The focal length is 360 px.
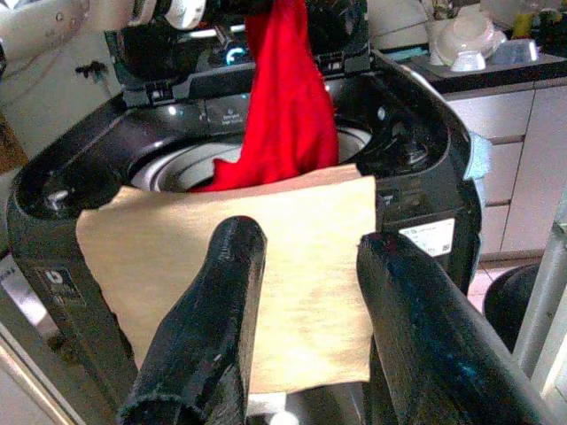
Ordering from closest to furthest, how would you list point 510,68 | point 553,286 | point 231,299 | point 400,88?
point 231,299 → point 553,286 → point 400,88 → point 510,68

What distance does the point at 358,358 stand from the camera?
17.49 inches

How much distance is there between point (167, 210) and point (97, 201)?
0.123 metres

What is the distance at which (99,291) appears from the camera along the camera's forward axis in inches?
17.71

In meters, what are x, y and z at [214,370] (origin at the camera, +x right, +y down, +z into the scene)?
(-0.011, 0.025, 0.056)

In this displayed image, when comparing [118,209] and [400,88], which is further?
[400,88]

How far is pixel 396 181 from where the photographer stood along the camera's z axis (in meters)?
0.376

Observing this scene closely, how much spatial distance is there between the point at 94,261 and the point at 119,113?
17.14 inches

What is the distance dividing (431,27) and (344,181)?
38.89 inches

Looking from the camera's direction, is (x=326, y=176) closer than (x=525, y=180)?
Yes

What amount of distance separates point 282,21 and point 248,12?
0.035m

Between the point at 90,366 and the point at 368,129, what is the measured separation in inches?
23.10

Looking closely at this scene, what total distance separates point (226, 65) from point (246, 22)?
430mm

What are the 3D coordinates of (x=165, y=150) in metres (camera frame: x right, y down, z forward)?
(-0.277, -0.137, 0.824)

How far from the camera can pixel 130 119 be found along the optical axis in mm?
746

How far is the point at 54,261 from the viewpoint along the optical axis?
43.5 centimetres

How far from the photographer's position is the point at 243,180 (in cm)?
45.6

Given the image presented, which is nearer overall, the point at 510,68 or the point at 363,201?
the point at 363,201

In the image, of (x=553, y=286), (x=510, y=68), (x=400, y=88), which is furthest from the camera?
(x=510, y=68)

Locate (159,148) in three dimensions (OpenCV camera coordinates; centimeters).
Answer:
(-28.5, -13.9, 81.1)

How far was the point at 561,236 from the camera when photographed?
0.356m

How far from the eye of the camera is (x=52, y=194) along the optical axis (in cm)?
45.9

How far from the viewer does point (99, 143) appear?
2.045ft
